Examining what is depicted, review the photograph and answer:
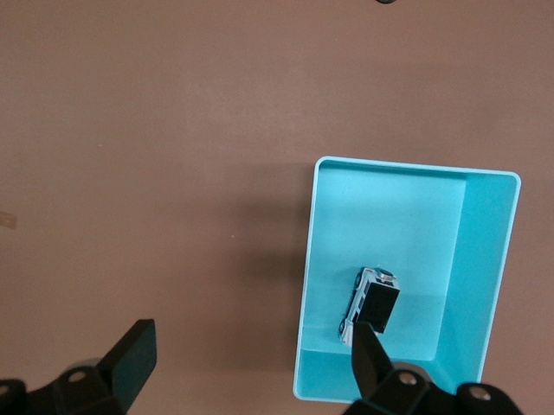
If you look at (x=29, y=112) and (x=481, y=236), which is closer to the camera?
(x=481, y=236)

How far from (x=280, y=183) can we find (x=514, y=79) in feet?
1.176

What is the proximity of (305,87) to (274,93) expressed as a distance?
0.147 ft

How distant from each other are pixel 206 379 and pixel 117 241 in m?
0.267

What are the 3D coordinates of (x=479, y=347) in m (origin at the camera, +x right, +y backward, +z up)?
(0.257, -0.425, -0.177)

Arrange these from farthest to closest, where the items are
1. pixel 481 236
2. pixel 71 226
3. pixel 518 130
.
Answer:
pixel 71 226, pixel 518 130, pixel 481 236

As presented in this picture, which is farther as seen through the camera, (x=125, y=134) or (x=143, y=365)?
(x=125, y=134)

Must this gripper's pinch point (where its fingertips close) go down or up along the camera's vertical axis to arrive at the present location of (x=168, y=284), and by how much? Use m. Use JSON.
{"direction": "down", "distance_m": 0.059}

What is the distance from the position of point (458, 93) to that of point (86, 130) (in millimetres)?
539

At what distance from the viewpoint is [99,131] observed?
489mm

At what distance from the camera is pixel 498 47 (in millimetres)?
457

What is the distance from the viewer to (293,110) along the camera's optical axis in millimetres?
477

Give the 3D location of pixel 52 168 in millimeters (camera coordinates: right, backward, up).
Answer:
(-342, -500, 61)

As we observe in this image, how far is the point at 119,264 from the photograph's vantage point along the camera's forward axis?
52.2cm

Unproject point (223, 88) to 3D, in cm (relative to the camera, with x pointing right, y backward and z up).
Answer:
(-7.9, -47.5, 17.1)

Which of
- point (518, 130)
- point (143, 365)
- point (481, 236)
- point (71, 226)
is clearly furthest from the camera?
point (71, 226)

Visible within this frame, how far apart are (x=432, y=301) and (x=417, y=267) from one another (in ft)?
0.197

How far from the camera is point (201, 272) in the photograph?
1.707 ft

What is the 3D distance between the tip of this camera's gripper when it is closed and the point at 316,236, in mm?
348

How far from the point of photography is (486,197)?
1.436ft

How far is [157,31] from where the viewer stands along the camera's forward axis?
0.465 meters

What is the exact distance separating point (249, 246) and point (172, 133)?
202 millimetres

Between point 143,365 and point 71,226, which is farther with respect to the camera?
point 71,226

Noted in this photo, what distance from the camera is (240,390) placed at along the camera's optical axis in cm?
55.2

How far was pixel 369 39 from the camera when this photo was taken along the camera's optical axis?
1.507ft

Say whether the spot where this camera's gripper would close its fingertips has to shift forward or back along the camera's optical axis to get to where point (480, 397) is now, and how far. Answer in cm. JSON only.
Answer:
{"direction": "back", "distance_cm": 7.0}

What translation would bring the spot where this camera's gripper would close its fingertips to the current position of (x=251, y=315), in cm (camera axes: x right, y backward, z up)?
(-3.3, -36.6, -10.9)
